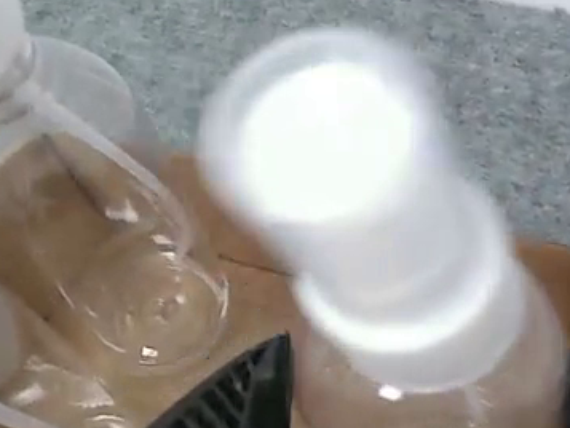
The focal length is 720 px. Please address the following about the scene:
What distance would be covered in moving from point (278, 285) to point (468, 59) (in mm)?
122

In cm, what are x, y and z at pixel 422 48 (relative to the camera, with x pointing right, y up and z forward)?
(5.8, 7.0, 30.0)

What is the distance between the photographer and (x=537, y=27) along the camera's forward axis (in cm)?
29.0

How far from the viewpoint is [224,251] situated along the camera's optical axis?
0.836 feet

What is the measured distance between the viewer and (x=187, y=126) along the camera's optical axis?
307mm

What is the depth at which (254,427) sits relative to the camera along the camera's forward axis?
0.111 m

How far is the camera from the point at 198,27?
33.5 cm

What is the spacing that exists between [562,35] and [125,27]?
0.193m

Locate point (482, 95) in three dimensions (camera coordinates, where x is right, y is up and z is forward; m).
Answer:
(0.078, 0.047, 0.280)

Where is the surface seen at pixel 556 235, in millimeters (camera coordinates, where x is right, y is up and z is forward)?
(95, -7, 242)

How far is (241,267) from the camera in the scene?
0.258 m

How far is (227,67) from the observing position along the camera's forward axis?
12.67 inches

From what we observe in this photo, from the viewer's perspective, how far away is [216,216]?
0.790ft

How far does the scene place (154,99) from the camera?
1.038 ft
